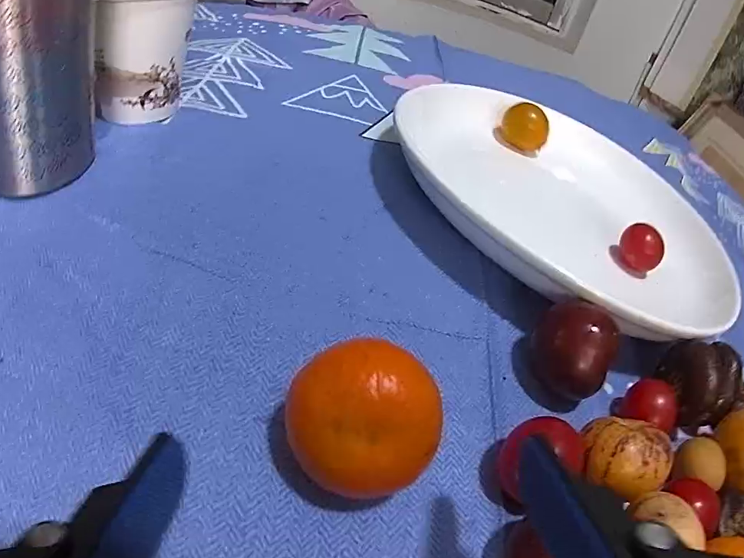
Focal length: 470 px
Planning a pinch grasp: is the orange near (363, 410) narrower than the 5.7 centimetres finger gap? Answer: yes
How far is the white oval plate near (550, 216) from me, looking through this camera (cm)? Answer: 27.8 centimetres
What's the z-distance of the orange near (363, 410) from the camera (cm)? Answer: 11.4 centimetres
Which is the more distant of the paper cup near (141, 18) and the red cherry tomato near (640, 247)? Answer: the red cherry tomato
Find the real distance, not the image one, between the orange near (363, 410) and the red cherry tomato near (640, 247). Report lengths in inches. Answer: 8.8 inches
